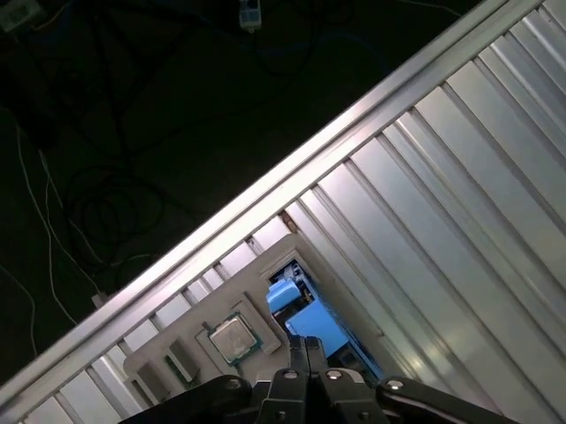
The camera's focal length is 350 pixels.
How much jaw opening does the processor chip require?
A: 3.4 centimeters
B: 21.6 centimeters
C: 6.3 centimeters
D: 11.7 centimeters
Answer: A
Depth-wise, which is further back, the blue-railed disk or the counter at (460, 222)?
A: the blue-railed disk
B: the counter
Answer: B
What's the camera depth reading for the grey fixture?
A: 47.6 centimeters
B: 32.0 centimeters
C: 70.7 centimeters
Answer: B
